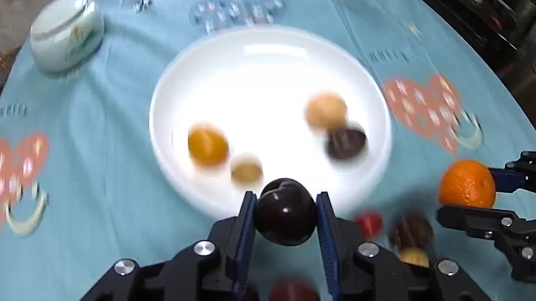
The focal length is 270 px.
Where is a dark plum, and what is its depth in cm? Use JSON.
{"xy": [284, 219], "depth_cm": 10.8}
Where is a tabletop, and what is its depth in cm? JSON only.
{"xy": [81, 124], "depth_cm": 25.4}
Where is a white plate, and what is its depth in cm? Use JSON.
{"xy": [215, 63], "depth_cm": 31.4}
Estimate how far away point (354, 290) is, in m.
0.063
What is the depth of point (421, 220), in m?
0.227
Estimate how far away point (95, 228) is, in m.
0.196
